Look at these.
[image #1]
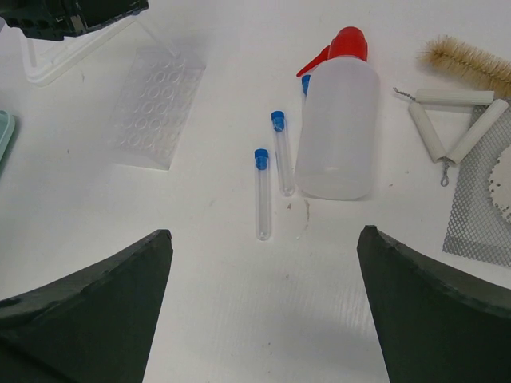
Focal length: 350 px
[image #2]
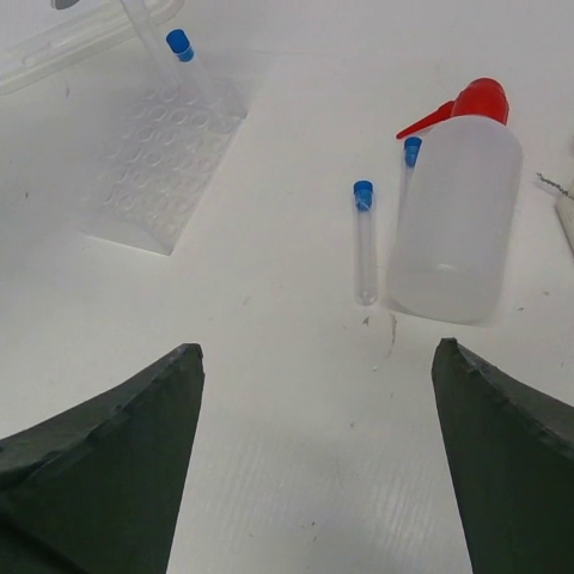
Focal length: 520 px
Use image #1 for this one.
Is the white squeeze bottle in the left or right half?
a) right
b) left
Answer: a) right
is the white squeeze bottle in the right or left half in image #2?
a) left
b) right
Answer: b) right
